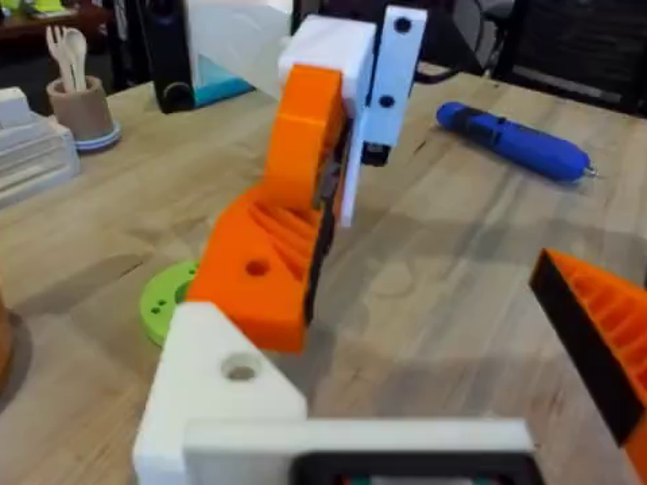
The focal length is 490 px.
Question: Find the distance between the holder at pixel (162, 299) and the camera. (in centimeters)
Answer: 36.4

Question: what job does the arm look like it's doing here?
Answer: Unclear, maybe tabletop pick-and-place

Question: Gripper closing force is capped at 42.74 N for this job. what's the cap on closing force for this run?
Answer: The closing force is capped at 42.74 N.

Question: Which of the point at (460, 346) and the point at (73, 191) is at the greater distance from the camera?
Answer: point at (73, 191)

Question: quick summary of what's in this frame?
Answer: An orange and white gripper over a wooden table, with a blue pen-shaped tool, a green disc with holes, and a small pot of wooden utensils around it.

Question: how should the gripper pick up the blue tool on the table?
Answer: Close the jaws across the middle of its blue body and keep clear of the metal tip.

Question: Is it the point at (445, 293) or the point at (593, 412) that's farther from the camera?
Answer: point at (445, 293)

